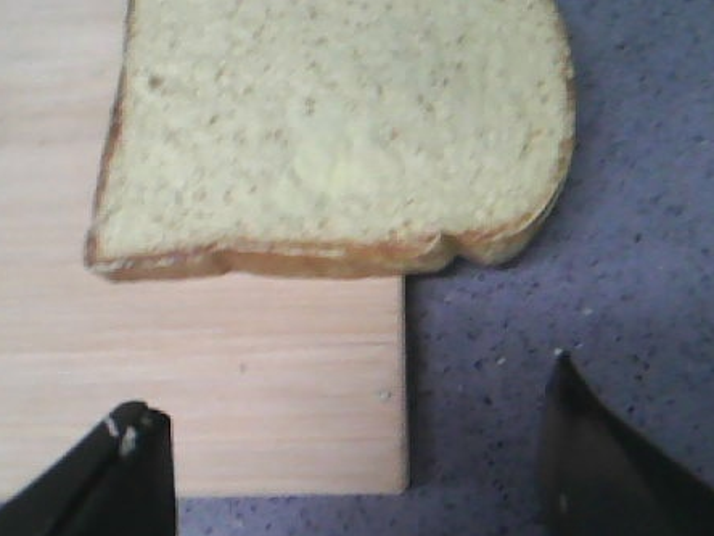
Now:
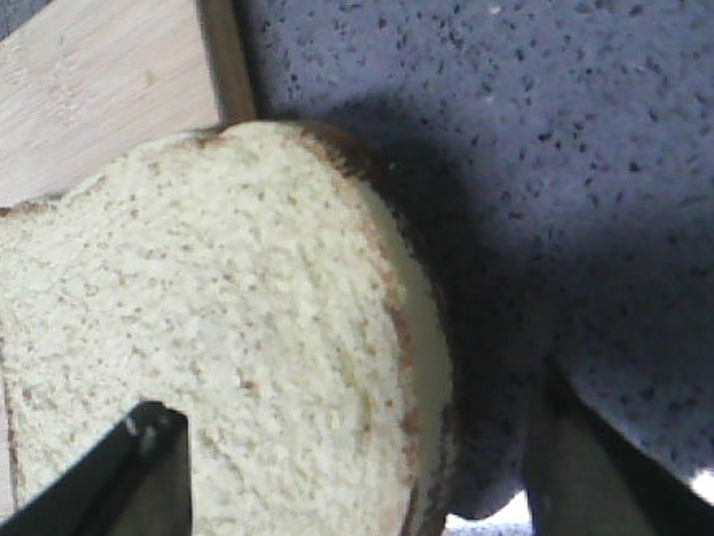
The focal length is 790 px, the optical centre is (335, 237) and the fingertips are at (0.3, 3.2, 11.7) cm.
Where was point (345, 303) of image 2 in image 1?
[529, 68]
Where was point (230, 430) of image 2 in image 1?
[403, 134]
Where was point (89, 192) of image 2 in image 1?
out of view
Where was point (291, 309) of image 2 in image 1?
[481, 64]
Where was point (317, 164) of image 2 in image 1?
out of view
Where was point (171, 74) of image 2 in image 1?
out of view
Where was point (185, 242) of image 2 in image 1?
[391, 2]
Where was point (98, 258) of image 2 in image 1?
out of view
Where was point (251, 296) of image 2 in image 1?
[447, 49]
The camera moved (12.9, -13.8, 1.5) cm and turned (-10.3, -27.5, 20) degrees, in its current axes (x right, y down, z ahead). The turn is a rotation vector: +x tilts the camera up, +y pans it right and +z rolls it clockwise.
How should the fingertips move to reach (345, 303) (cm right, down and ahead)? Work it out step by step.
Same point in image 1: (529, 68)
Lens distortion: small
Without the rotation = (529, 68) rotated by (10.3, 27.5, -20) degrees = (919, -318)
Disparity in y = -318 - 303 = -621 px
Pixels from centre = -318 - 237 = -555 px
Depth = (focal length · move down - pixels from centre · move ahead) / disparity = (790 · (-13.8) - (-555) · 1.5) / (-621) = (-10902 - (-832.5)) / (-621) = -10069.5 / (-621) = 16.2 cm
Right of the camera = (x - centre x) · depth / focal length = (345 - 335) · 16.2 / 790 = 0.2 cm
Down from the camera = (y - centre y) · depth / focal length = (303 - 237) · 16.2 / 790 = 1.4 cm
From the fingertips = (right, down, depth) - fingertips = (0.2, 1.4, 16.2) - (0.3, 3.2, 11.7) = (-0.1, -1.8, 4.5) cm
If I closed now, would that point be between the fingertips? no
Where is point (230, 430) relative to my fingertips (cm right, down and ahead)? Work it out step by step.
Same point in image 1: (403, 134)
Lens distortion: small
Without the rotation = (403, 134) rotated by (10.3, 27.5, -20) degrees = (761, -143)
Disparity in y = -143 - 430 = -573 px
Pixels from centre = -143 - 237 = -380 px
Depth = (focal length · move down - pixels from centre · move ahead) / disparity = (790 · (-13.8) - (-380) · 1.5) / (-573) = (-10902 - (-570)) / (-573) = -10332 / (-573) = 18.0 cm
Right of the camera = (x - centre x) · depth / focal length = (230 - 335) · 18.0 / 790 = -2.4 cm
Down from the camera = (y - centre y) · depth / focal length = (430 - 237) · 18.0 / 790 = 4.4 cm
From the fingertips = (right, down, depth) - fingertips = (-2.4, 4.4, 18.0) - (0.3, 3.2, 11.7) = (-2.7, 1.2, 6.3) cm
If I closed now, would that point be between the fingertips? no
